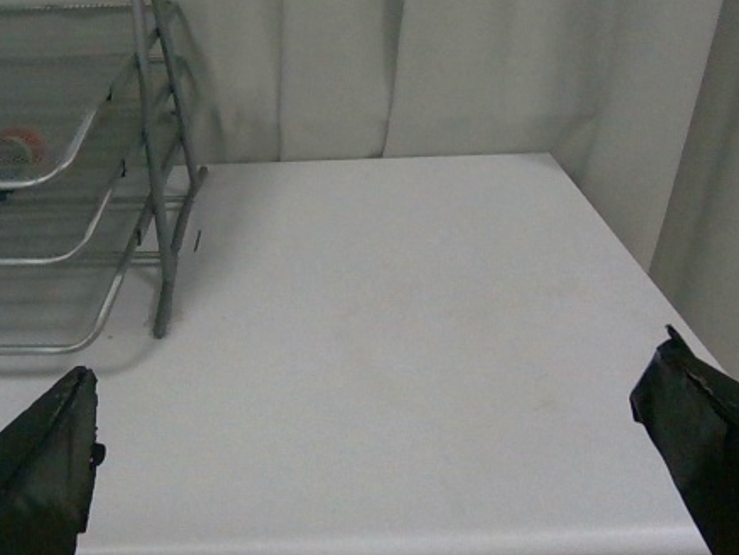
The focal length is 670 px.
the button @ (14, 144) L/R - Left
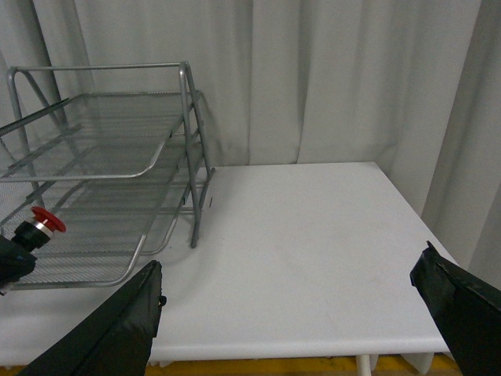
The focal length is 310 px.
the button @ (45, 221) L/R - Left
